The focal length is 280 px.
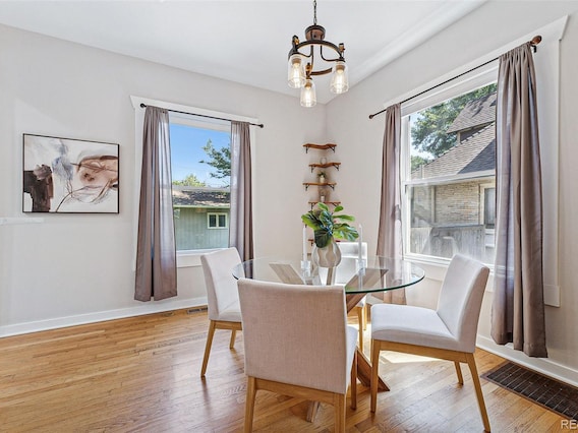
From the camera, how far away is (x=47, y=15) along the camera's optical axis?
259 cm

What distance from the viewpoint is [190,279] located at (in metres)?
3.45

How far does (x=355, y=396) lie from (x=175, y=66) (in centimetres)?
368

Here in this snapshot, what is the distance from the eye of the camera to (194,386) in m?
1.85

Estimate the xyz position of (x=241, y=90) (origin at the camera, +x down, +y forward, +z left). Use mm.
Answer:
(-1631, 3691, 603)

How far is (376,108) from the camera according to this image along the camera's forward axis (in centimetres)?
328

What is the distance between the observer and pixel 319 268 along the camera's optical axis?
6.49ft

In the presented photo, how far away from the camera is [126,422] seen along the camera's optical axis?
60.9 inches

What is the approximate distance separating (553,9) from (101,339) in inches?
169

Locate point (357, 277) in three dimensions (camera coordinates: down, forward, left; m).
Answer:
(0.38, 1.71, -0.42)

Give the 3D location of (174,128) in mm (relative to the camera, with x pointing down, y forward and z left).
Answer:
(-1048, 3422, 1351)

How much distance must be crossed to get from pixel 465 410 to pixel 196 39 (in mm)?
3689

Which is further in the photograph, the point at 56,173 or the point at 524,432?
the point at 56,173

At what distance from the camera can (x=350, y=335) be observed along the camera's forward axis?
145cm

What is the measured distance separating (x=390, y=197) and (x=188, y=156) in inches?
95.0

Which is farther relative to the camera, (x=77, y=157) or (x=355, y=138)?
(x=355, y=138)

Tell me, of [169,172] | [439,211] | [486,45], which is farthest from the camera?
[169,172]

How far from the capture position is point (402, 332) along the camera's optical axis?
1530mm

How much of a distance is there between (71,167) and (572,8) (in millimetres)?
4185

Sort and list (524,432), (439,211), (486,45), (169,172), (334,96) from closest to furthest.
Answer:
(524,432), (486,45), (439,211), (169,172), (334,96)

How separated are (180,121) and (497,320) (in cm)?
365

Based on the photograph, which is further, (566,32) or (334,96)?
(334,96)

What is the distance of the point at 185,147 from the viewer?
11.4ft
